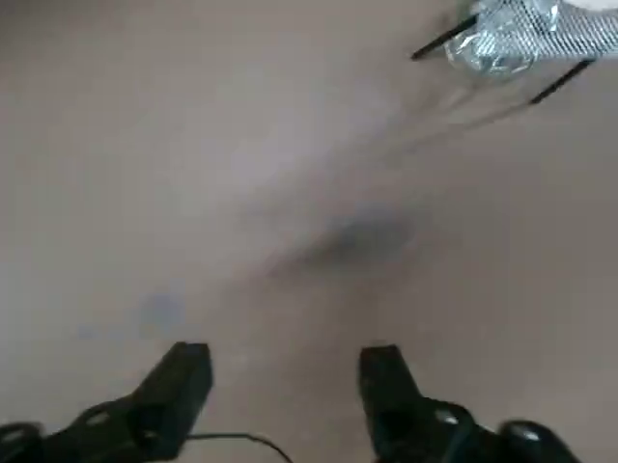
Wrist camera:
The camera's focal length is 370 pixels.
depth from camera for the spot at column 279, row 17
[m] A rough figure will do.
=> 0.31
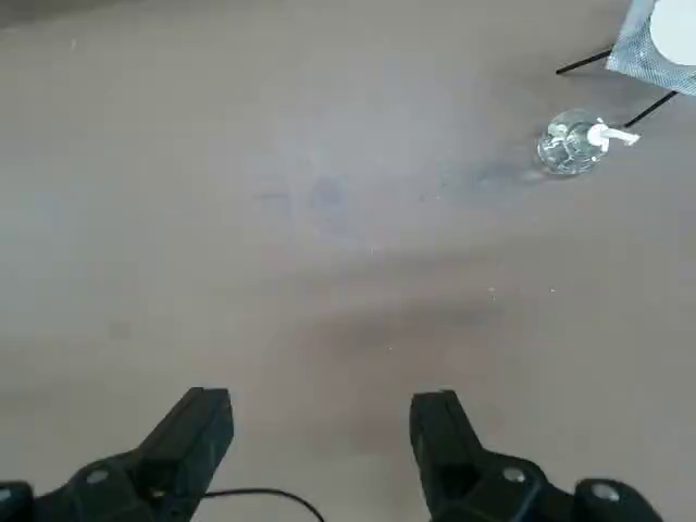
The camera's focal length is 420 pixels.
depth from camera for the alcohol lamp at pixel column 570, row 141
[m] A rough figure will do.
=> 0.55
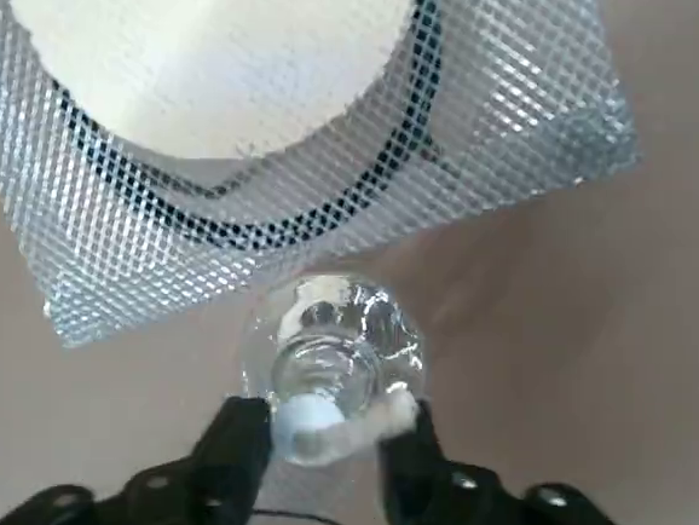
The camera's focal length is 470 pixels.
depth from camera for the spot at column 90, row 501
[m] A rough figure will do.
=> 0.09
